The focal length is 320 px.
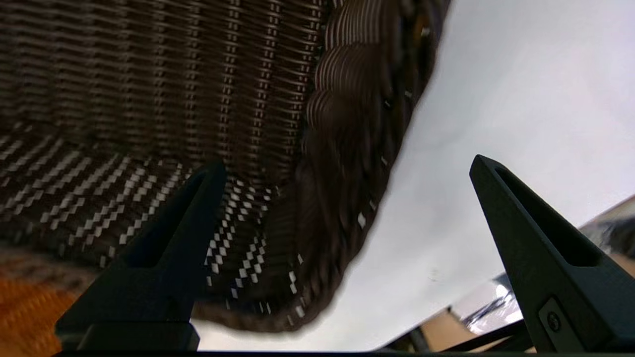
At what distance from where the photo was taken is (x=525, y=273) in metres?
0.092

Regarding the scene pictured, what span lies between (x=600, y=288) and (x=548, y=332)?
0.019 metres

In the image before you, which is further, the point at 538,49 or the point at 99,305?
the point at 538,49

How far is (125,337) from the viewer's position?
63 millimetres

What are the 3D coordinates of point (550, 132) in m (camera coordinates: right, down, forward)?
(0.207, -0.045, 0.239)

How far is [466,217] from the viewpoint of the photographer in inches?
10.28

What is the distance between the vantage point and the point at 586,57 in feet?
0.715

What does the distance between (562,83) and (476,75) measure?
0.071m

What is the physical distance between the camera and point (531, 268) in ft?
0.293

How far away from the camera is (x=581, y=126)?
239mm

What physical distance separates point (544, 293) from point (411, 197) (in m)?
0.172

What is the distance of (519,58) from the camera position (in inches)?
8.51

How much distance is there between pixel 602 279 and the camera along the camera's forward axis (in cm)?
7.4

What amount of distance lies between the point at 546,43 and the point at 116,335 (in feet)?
0.970

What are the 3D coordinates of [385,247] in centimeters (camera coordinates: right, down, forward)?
(8.2, 4.8, 26.9)

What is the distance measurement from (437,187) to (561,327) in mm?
182

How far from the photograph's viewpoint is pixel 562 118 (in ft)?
0.771

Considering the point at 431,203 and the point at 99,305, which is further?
the point at 431,203

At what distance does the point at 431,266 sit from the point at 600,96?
184mm

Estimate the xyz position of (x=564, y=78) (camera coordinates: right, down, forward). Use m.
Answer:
(0.204, -0.082, 0.223)
